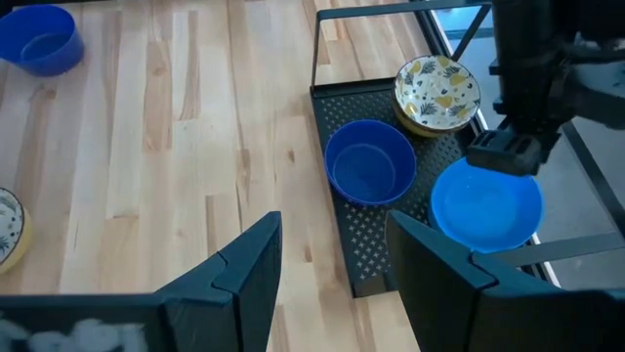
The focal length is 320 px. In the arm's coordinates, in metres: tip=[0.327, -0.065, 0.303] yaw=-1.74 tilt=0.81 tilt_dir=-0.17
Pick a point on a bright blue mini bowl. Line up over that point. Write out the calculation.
Bright blue mini bowl: pixel (484, 201)
Going straight down, the gripper lands at: (319, 300)
Error right in the picture: about 0.229 m
Error up in the picture: about 0.127 m
Picture right, in the arm's axes = (cos(yaw), sin(yaw)) = (cos(-1.74), sin(-1.74)) = (-0.168, -0.986)
Picture up, in the arm's axes = (-sin(yaw), cos(yaw)) = (0.986, -0.168)
Move = error right * picture right + error up * picture up = 0.229 * (-0.168, -0.986) + 0.127 * (0.986, -0.168) = (0.087, -0.247) m
New position = tip + move = (0.327, -0.065) + (0.087, -0.247) = (0.414, -0.312) m
Length of the move = sqrt(0.087^2 + (-0.247)^2) = 0.262 m
Lined up to begin with (within 0.02 m)? 0.262 >= 0.02, so no
